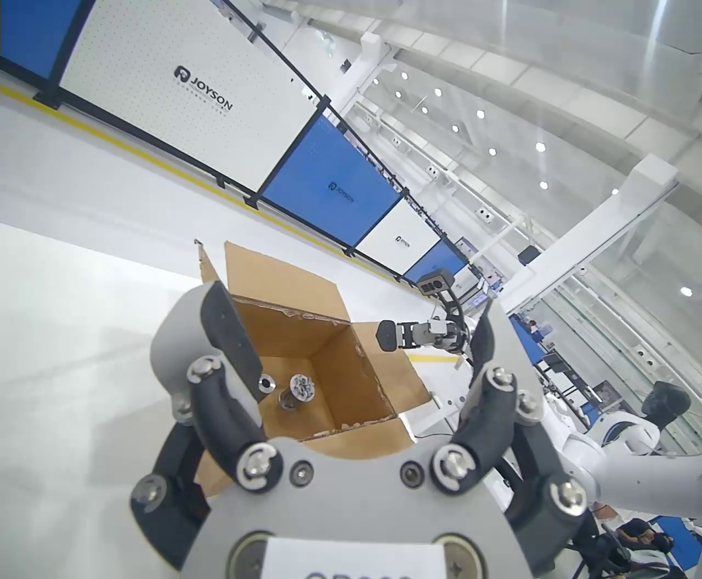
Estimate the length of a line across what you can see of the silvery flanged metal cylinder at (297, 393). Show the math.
True span: about 7.7 cm
Edges: (286, 409), (309, 378)
Span in the image = sqrt((309 - 286)^2 + (409 - 378)^2) = 39 px
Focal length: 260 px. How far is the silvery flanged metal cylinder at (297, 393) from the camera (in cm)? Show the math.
Distance from the camera = focal length * true span / span in the image = 260 * 7.7 / 39 = 51.3 cm
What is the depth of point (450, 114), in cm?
652.0
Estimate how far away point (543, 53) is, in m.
4.24
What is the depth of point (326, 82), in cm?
644.7
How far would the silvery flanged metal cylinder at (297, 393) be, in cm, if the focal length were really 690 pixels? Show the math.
Distance from the camera = focal length * true span / span in the image = 690 * 7.7 / 39 = 136.2 cm
